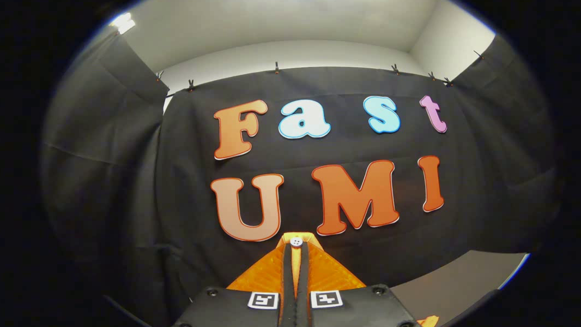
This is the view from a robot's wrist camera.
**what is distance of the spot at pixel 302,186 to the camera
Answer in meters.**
0.717 meters

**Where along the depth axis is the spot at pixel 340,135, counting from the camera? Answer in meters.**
0.781 meters

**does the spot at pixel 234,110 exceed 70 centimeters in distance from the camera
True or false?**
true

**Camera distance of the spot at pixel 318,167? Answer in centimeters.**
73.2 centimeters

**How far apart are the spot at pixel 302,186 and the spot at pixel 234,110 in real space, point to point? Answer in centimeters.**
55.5 centimeters

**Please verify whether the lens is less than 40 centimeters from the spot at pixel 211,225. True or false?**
false

